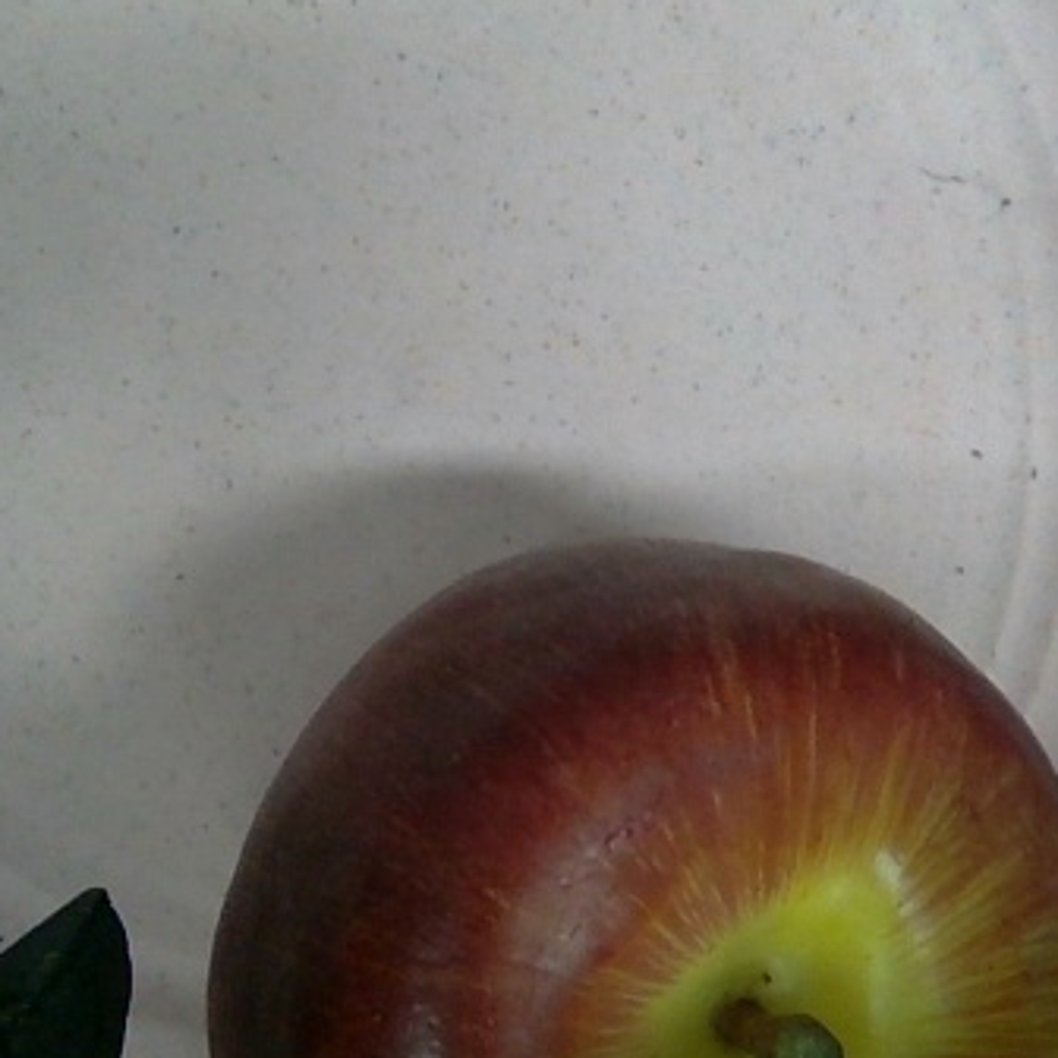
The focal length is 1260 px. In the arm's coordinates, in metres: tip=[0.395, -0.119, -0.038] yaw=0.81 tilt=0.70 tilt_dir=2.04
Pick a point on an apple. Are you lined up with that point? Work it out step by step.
Apple: at (659, 971)
Going straight down, the gripper lands at: (648, 936)
Gap right in the image ~ -0.004 m
Gap up in the image ~ -0.001 m
Image right, in the arm's axes = (cos(yaw), sin(yaw)) = (cos(0.81), sin(0.81)) = (0.689, 0.724)
Image up, in the arm's axes = (-sin(yaw), cos(yaw)) = (-0.724, 0.689)
Move = gap right * image right + gap up * image up = -0.004 * (0.689, 0.724) + (-0.001) * (-0.724, 0.689) = (-0.002, -0.004) m
New position = tip + move = (0.395, -0.119) + (-0.002, -0.004) = (0.393, -0.123) m
Length of the move = sqrt((-0.002)**2 + (-0.004)**2) = 0.004 m
Lined up (within 0.02 m)? 0.004 < 0.02, so yes
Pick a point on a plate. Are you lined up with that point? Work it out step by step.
Plate: at (51, 329)
Going straight down, the gripper lands at: (648, 936)
Gap right in the image ~ -0.053 m
Gap up in the image ~ 0.064 m
Image right, in the arm's axes = (cos(yaw), sin(yaw)) = (cos(0.81), sin(0.81)) = (0.689, 0.724)
Image up, in the arm's axes = (-sin(yaw), cos(yaw)) = (-0.724, 0.689)
Move = gap right * image right + gap up * image up = -0.053 * (0.689, 0.724) + 0.064 * (-0.724, 0.689) = (-0.083, 0.006) m
New position = tip + move = (0.395, -0.119) + (-0.083, 0.006) = (0.312, -0.113) m
Length of the move = sqrt((-0.083)**2 + 0.006**2) = 0.083 m
Lined up (within 0.02 m)? 0.083 >= 0.02, so no
